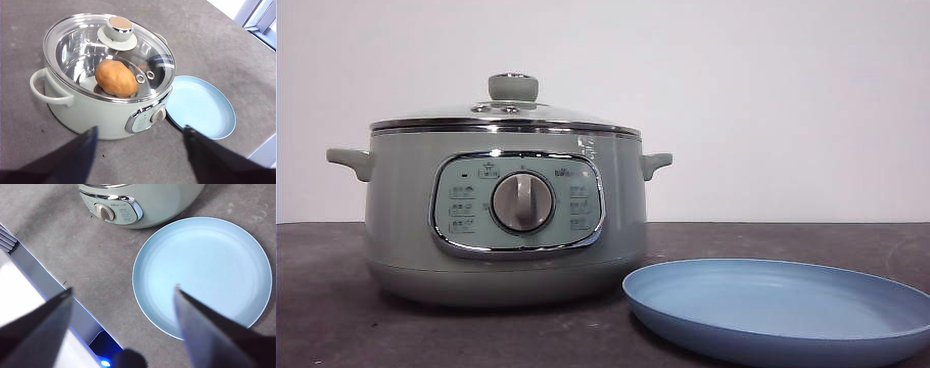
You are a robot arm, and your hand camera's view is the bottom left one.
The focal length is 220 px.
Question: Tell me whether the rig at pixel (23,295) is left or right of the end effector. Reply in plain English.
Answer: My answer: left.

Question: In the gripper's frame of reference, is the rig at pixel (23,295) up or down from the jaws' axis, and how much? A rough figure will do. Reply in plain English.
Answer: Approximately 0.18 m down.

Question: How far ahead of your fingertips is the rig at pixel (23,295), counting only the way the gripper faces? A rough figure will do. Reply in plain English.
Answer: That'd be 0.28 m.

